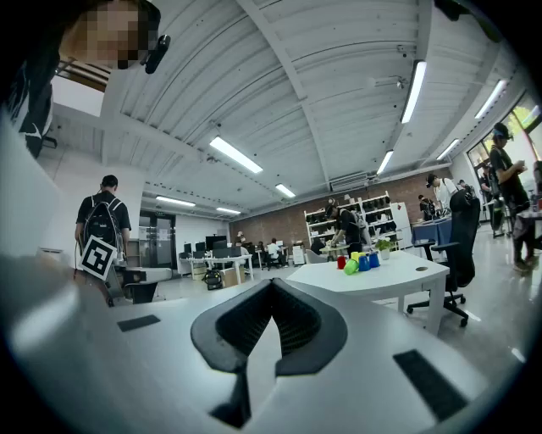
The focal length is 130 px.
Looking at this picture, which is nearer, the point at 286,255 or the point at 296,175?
the point at 296,175

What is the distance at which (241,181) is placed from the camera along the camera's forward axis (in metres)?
3.660

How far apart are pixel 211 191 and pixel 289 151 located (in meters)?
2.771

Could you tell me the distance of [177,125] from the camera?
1485 millimetres

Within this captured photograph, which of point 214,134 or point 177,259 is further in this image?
point 177,259

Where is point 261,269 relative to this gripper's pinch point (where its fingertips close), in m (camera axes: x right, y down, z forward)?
(-0.392, 2.060, 4.820)

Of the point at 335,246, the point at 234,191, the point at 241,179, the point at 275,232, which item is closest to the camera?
the point at 335,246

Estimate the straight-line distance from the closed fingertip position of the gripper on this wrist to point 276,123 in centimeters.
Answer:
242.9

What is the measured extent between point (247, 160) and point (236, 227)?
4.914m

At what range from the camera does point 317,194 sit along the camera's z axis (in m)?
5.003

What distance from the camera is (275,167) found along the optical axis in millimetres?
3223

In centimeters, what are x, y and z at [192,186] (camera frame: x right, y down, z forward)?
(-231.3, -87.3, 338.9)

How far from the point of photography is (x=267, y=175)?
3.584 metres

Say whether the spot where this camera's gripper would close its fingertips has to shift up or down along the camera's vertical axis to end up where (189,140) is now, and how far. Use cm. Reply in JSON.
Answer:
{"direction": "up", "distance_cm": 140.6}

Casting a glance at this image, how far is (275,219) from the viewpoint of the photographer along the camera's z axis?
18.614 feet

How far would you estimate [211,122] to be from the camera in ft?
5.337

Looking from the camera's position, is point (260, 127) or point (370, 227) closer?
point (260, 127)

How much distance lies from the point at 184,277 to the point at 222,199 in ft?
11.048

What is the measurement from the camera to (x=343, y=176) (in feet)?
13.355

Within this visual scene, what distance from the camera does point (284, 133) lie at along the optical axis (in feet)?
7.035

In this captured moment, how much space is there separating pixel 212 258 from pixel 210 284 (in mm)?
692

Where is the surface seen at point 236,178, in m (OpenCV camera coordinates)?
(-0.962, -1.063, 3.432)

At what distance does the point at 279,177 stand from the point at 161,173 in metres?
3.171

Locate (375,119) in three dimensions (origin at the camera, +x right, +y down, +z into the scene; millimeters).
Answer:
(2036, -1902, 1716)

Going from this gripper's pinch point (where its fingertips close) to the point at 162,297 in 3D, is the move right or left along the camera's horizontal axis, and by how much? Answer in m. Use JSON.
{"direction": "left", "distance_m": 2.389}

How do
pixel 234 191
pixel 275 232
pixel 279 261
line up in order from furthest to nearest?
pixel 275 232
pixel 279 261
pixel 234 191

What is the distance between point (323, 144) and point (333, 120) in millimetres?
646
